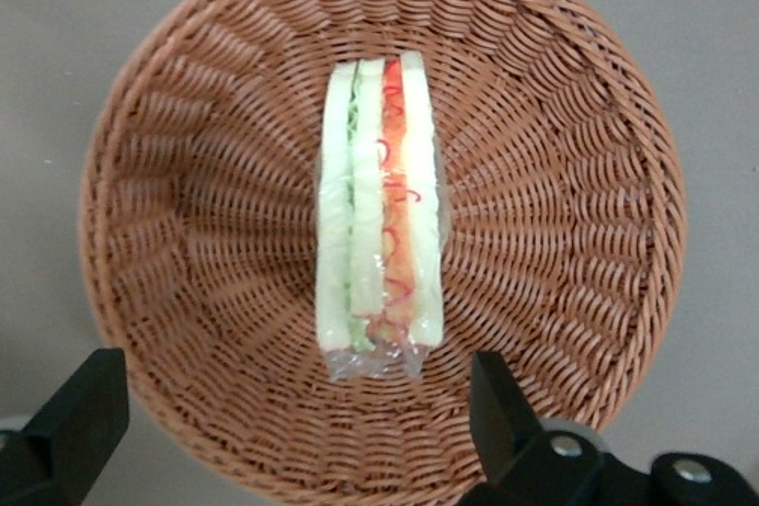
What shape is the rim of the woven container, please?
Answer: The rim of the woven container is round.
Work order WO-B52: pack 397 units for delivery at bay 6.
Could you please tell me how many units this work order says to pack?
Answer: The work order says to pack 397 units.
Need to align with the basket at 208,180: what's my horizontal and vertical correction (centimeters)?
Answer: left by 6.3cm, then up by 2.1cm
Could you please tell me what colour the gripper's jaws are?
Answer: The gripper's jaws are black.
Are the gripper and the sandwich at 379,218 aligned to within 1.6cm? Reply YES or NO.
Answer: NO
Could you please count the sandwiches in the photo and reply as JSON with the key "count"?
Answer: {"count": 1}
